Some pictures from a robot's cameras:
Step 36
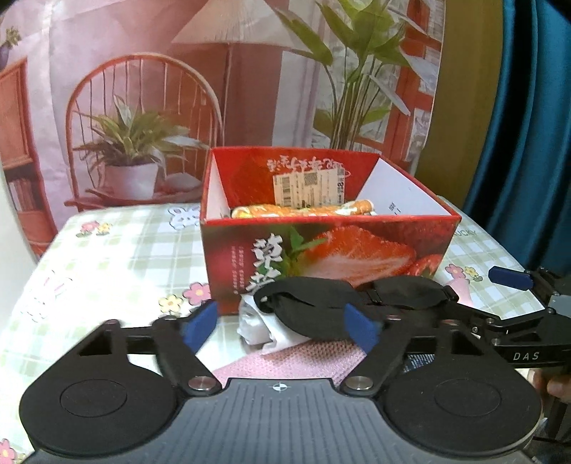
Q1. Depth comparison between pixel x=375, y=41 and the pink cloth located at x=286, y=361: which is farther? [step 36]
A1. pixel x=375, y=41

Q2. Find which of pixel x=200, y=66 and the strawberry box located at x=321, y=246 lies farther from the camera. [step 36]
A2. pixel x=200, y=66

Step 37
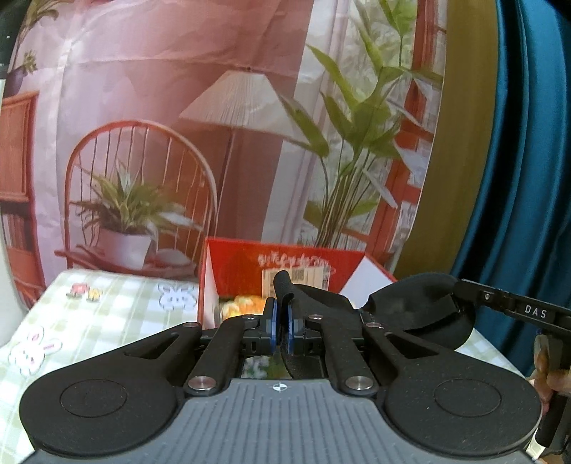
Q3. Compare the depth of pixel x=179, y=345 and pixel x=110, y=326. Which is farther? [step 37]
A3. pixel x=110, y=326

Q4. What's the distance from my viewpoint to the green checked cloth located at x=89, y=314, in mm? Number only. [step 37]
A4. 347

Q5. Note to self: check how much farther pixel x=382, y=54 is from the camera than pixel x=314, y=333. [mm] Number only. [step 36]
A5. 271

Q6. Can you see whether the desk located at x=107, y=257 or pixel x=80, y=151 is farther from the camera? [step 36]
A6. pixel x=80, y=151

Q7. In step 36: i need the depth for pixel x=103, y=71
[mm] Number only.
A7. 402

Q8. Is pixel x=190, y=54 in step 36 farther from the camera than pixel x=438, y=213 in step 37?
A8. No

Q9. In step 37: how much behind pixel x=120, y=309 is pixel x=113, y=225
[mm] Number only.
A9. 151

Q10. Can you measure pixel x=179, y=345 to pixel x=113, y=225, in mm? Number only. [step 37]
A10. 594

